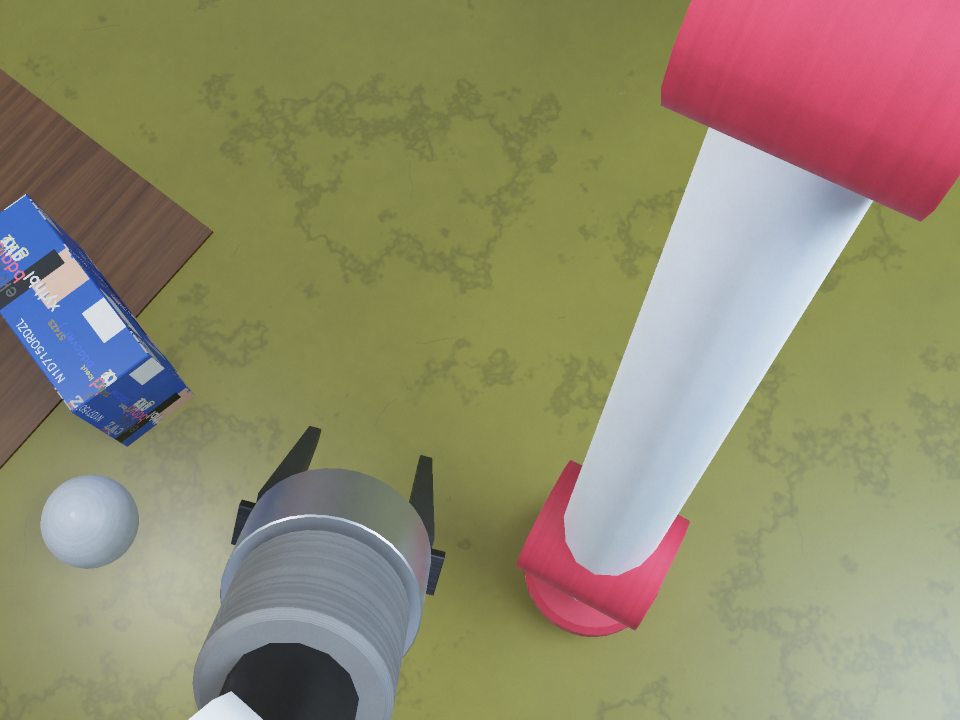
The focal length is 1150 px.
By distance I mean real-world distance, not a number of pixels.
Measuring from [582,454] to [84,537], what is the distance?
305 mm

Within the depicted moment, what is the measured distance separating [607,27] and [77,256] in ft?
1.293

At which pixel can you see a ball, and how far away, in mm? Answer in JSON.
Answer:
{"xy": [89, 521], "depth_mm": 672}

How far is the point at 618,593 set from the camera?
55.8 cm

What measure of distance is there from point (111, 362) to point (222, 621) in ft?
0.966

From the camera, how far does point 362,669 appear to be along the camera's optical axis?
39.8cm

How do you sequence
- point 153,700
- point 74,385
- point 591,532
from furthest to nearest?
point 153,700 > point 74,385 > point 591,532

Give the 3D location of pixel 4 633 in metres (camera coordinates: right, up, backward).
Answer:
(-0.295, -0.170, -0.711)

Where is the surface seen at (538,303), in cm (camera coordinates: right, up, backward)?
(3.9, 3.7, -75.6)

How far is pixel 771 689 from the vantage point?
682mm

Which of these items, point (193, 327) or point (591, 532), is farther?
point (193, 327)

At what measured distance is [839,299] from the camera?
2.454ft

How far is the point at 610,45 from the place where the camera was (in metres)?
0.808

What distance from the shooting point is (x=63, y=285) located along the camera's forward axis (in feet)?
2.199

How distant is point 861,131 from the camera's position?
248 mm

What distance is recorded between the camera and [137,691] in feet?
2.288

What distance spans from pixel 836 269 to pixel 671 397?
1.335ft

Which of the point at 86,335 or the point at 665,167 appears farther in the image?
the point at 665,167
